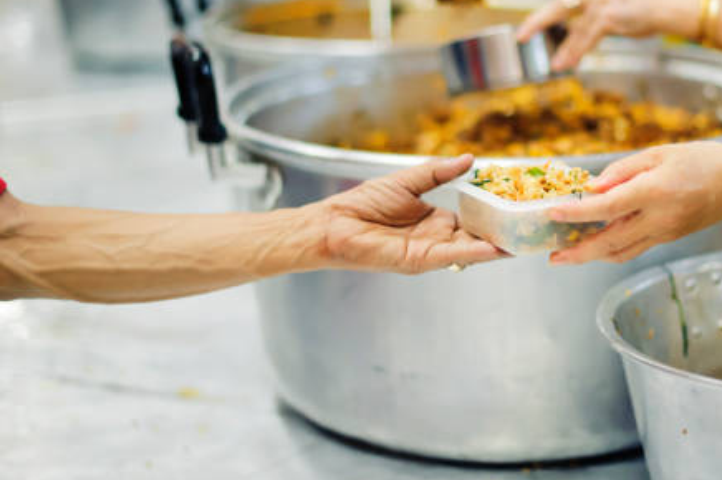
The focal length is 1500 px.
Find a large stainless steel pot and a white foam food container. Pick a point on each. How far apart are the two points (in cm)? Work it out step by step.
Large stainless steel pot: at (486, 315), depth: about 140.5 cm
White foam food container: at (515, 220), depth: about 117.5 cm
Offset across the image: about 9.6 cm
Depth offset = 140.5 - 117.5 = 23.0 cm
Straight-line distance = sqrt(offset across the image^2 + depth offset^2) = sqrt(9.6^2 + 23.0^2) = 24.9 cm
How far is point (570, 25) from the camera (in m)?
1.566
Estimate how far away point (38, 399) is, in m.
1.643
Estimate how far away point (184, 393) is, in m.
1.665
